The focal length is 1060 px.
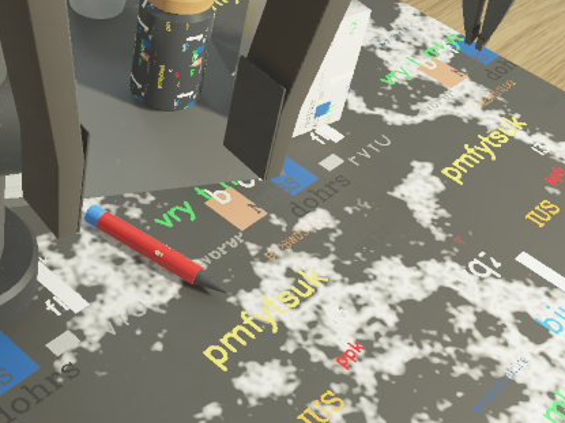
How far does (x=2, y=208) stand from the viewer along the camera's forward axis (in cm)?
67.9

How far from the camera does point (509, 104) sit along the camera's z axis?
40.26 inches

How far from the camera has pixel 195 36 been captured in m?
0.863

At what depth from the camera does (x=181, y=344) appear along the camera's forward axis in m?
0.731

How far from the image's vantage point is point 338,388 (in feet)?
2.397

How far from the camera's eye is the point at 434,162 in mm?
935

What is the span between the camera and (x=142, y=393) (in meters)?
0.694
